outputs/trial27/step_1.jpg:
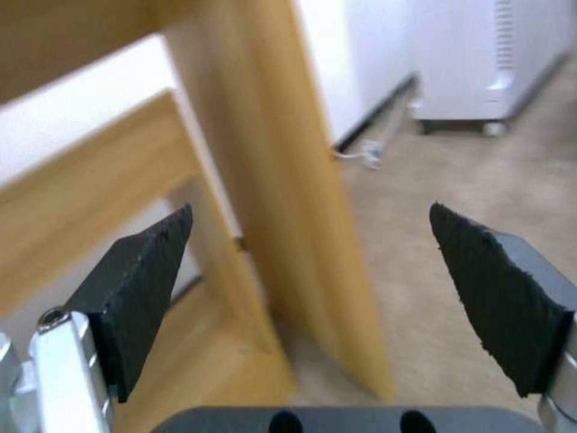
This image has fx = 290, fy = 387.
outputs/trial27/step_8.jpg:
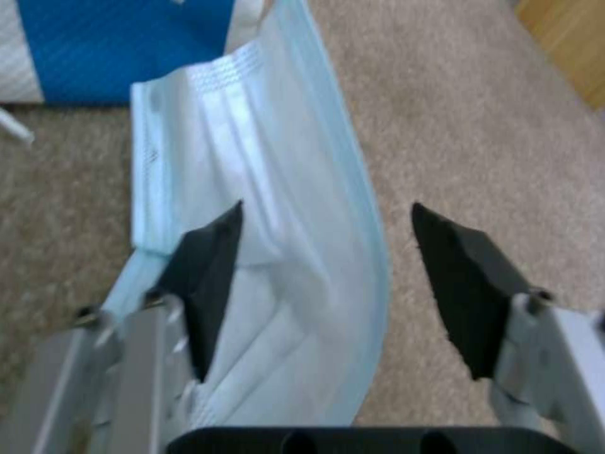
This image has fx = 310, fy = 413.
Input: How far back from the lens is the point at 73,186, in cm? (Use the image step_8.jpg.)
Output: 14.3 cm or so.
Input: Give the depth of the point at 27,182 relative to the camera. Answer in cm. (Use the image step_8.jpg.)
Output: Roughly 13.6 cm.
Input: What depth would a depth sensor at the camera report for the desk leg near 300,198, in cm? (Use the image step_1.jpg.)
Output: I'd say 43.7 cm.
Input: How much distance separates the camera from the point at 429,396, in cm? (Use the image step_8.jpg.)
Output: I'd estimate 18.4 cm.
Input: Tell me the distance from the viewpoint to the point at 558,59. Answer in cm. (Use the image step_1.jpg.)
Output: Roughly 109.6 cm from the viewpoint.
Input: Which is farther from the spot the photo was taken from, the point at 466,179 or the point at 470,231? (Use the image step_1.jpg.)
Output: It's the point at 466,179.
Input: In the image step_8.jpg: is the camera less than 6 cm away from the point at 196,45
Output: Nope
